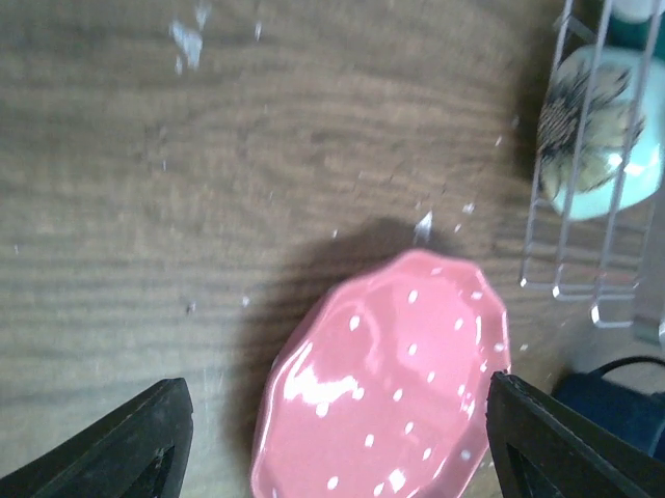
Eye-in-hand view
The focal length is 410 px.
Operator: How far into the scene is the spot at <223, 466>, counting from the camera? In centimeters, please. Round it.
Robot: The camera is 21 cm from the spot at <223, 466>.
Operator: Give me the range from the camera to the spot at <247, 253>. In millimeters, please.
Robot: The depth is 196 mm.
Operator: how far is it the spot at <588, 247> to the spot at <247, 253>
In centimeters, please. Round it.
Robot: Roughly 33 cm.
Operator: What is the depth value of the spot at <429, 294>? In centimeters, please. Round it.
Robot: I'd say 26 cm.
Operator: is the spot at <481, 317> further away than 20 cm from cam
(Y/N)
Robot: Y.
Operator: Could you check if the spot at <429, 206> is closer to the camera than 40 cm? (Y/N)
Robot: Y.
